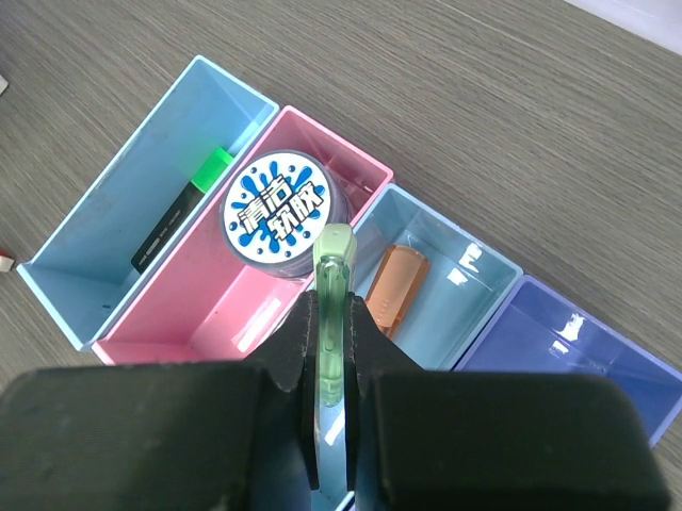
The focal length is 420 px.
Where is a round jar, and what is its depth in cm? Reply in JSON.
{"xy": [280, 201], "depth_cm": 21.0}
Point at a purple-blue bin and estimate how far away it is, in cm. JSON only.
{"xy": [538, 332], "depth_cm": 23.3}
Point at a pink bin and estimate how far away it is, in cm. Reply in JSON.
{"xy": [209, 308], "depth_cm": 28.2}
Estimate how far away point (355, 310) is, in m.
0.127
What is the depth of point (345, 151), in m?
0.219
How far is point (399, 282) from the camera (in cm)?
24.3
